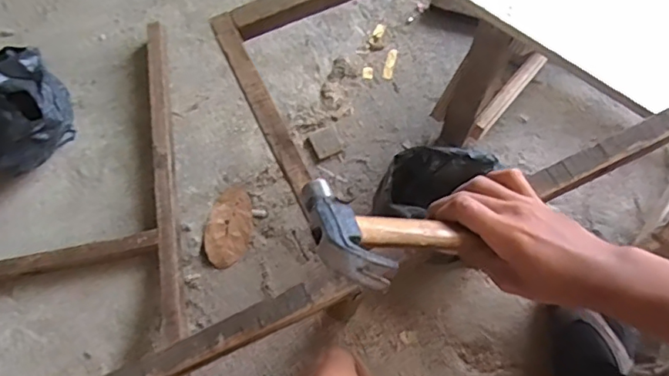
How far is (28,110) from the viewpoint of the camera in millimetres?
719

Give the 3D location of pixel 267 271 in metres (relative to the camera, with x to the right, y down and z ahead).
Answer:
(-0.094, 0.118, 0.767)

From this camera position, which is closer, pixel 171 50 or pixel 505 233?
pixel 505 233

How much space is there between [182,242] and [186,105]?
0.217 metres

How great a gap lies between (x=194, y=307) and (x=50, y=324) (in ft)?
0.603

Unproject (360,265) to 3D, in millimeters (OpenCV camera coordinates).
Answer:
(17, 51, 357)

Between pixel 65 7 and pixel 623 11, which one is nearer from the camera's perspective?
pixel 623 11

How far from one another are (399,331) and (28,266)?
49.9 cm

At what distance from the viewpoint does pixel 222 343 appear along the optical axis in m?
0.439

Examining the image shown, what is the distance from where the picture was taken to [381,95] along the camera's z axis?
2.874ft

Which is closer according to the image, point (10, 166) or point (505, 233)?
point (505, 233)

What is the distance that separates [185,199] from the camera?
77.6 centimetres

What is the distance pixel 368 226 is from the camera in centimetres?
38.2

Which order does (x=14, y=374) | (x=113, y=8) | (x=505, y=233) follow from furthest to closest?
(x=113, y=8), (x=14, y=374), (x=505, y=233)

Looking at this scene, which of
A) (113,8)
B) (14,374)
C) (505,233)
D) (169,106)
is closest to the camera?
(505,233)

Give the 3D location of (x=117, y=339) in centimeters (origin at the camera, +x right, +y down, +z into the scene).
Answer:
(-28.2, 19.7, 70.9)

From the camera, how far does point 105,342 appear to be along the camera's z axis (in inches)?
27.75

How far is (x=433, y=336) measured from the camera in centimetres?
71.9

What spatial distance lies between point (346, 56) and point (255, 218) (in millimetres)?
306

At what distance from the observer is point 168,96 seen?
833 millimetres

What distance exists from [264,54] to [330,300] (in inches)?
20.66

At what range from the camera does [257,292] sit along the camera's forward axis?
0.757 m
